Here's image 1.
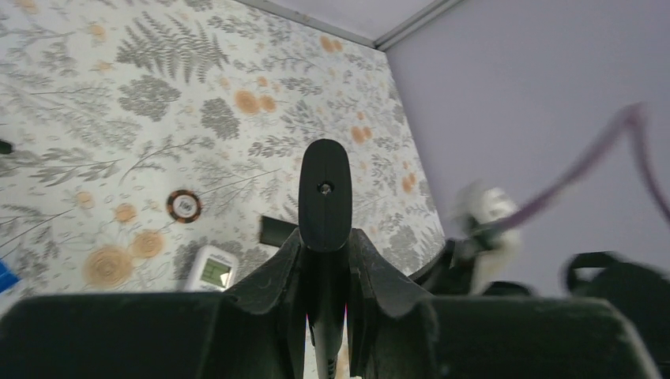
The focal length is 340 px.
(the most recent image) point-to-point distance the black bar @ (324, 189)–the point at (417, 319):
0.062 m
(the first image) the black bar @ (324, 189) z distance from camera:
0.098 m
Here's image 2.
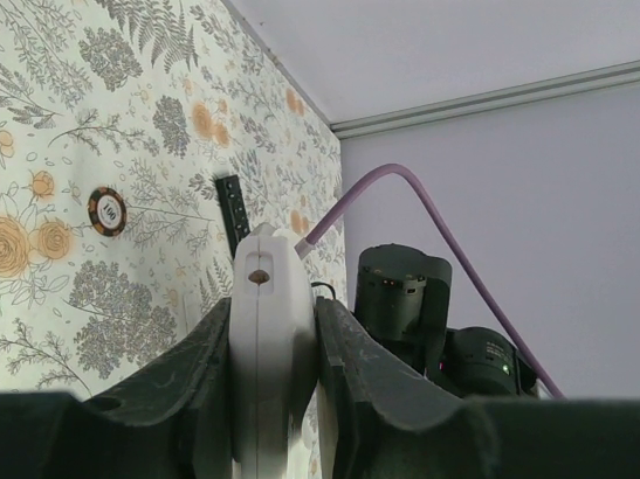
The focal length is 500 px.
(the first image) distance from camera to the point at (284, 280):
0.087 m
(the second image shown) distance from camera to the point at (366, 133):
1.051 m
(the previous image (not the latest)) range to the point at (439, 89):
0.854 m
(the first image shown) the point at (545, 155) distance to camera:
0.728 m
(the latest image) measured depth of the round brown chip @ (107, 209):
0.391 m
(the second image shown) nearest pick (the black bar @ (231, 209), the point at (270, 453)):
The point at (270, 453)
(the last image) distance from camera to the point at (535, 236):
0.905 m
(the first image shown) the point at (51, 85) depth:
0.327 m
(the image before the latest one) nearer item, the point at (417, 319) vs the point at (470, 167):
The point at (417, 319)
